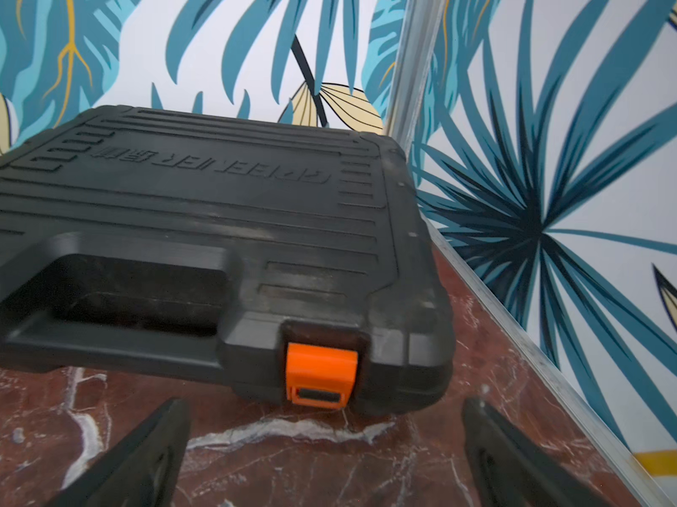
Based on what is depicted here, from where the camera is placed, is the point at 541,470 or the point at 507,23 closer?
the point at 541,470

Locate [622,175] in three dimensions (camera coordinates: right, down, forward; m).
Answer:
(0.211, -0.054, 0.223)

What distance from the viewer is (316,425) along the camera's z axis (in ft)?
0.606

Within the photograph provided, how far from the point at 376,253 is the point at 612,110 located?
0.209 m

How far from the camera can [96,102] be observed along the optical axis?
1.099 feet

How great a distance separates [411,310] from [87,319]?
21.1 cm

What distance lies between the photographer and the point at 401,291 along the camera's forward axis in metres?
0.166

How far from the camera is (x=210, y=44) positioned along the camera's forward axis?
34.0cm

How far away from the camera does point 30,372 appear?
0.183 metres

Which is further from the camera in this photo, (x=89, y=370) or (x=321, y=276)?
(x=89, y=370)

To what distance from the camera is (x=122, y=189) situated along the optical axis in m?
0.206

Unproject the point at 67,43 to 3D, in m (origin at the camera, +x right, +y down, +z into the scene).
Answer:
(-0.300, -0.218, 0.296)

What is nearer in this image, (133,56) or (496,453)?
(496,453)

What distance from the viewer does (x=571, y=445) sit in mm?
197

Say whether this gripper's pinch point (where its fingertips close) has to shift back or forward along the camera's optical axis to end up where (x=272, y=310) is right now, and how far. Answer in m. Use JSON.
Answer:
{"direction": "forward", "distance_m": 0.050}

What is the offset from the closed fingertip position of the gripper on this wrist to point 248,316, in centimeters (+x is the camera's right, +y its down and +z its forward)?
(-4.2, -1.9, 4.8)

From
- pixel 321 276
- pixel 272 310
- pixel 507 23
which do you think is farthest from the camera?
pixel 507 23

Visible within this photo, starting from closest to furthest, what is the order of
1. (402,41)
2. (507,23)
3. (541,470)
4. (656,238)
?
(541,470)
(656,238)
(507,23)
(402,41)

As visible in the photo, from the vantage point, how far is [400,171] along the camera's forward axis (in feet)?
0.893

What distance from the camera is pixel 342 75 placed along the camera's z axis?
16.23 inches

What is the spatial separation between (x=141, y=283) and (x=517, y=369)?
0.919 feet

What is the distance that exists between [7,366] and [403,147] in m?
0.498

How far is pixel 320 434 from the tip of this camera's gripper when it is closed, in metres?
0.103

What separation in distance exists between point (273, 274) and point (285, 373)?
0.168 feet

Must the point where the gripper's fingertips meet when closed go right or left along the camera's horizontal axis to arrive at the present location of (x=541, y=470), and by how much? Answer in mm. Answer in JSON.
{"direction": "right", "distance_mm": 50}

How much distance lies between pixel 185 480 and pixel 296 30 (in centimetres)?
43.9

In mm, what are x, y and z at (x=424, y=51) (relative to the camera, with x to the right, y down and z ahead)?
(118, -261, 398)
